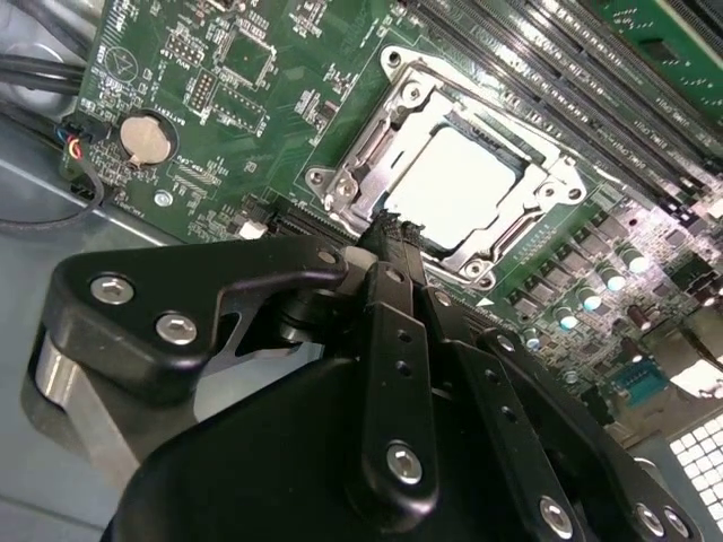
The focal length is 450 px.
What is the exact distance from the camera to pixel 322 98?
172 mm

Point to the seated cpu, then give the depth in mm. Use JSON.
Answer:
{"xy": [458, 186], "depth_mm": 181}

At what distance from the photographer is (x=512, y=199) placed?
18.4 cm

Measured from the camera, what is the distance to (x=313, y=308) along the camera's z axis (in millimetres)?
108

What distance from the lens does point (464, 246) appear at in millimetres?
197

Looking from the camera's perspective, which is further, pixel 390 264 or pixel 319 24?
pixel 319 24

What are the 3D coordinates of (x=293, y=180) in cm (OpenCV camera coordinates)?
(-2.8, -3.8, 19.1)

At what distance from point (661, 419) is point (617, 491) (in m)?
0.184

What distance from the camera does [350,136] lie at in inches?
7.07

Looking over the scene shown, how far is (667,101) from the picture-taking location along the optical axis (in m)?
0.164

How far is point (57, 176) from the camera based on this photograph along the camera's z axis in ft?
0.636

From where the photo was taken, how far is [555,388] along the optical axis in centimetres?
10.6

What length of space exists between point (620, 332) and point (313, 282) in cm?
19.3

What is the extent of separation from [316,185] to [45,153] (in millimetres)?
124

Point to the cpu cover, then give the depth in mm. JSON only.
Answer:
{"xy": [393, 159], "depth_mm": 177}

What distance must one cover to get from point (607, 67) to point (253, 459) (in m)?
0.173

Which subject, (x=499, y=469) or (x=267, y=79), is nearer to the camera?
(x=499, y=469)

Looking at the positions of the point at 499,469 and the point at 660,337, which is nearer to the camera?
the point at 499,469

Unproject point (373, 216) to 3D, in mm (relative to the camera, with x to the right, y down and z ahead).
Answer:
(6, -23, 192)
